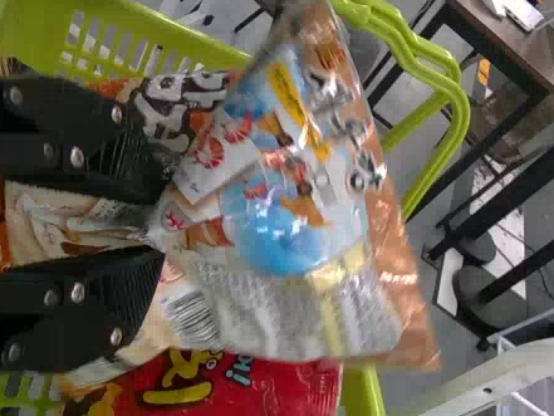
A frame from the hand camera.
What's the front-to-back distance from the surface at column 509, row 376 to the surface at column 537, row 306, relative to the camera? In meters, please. 2.04 m more distance.
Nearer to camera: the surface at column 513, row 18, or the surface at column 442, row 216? The surface at column 513, row 18 is closer.
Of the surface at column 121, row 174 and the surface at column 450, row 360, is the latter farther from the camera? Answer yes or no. yes
